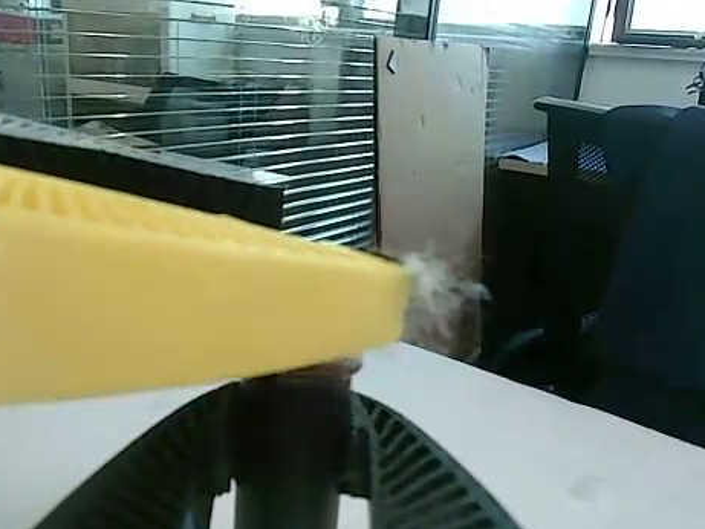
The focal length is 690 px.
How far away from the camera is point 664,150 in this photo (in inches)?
24.26

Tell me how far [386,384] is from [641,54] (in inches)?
96.77

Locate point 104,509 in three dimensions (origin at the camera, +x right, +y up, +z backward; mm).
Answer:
(-34, -33, -91)

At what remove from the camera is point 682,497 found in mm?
387

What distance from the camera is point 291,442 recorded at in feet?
0.391

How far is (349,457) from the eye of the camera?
0.124 m

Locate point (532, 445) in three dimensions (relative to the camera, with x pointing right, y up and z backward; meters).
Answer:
(0.110, -0.111, -0.425)

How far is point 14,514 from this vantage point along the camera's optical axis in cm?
31.8

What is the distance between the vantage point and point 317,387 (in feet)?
0.387

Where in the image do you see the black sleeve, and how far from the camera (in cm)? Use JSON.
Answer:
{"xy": [288, 506], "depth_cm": 12.3}

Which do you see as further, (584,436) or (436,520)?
(584,436)

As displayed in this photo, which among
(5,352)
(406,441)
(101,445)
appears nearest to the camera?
(5,352)

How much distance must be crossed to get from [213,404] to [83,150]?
0.052 meters

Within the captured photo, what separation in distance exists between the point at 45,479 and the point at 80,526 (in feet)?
0.969

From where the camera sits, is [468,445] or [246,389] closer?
[246,389]

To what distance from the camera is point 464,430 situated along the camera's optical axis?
17.02 inches

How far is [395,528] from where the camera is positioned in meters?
0.092

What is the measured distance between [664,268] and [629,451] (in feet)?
0.826
